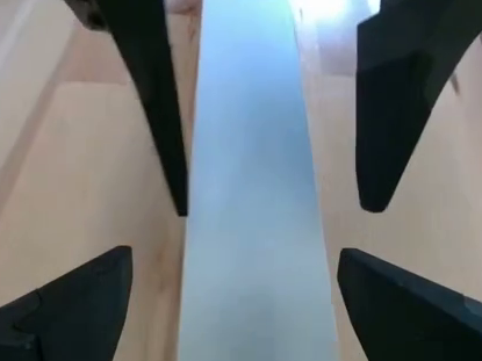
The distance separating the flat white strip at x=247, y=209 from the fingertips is 0.046 metres.
